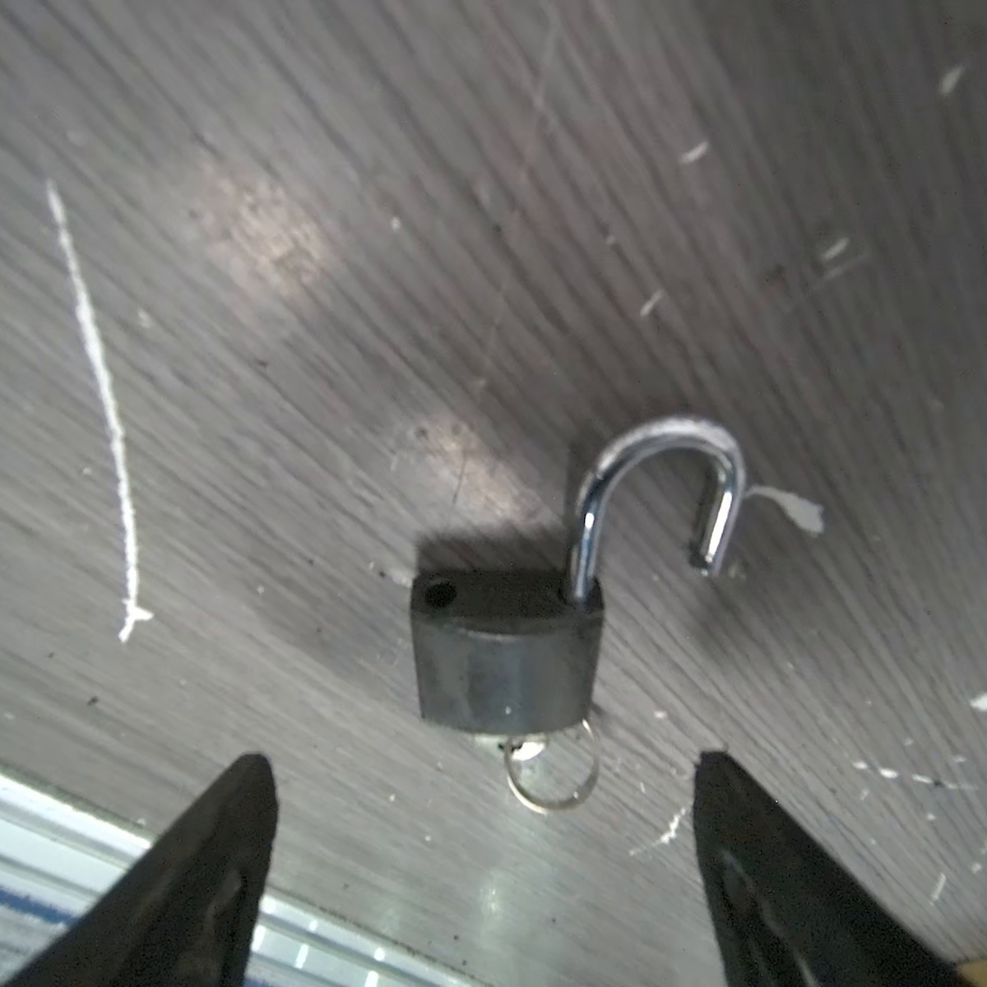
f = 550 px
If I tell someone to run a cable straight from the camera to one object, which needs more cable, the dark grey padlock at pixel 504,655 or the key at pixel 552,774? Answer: the key
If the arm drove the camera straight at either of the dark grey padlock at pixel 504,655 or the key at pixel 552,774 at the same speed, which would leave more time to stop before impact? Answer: the key
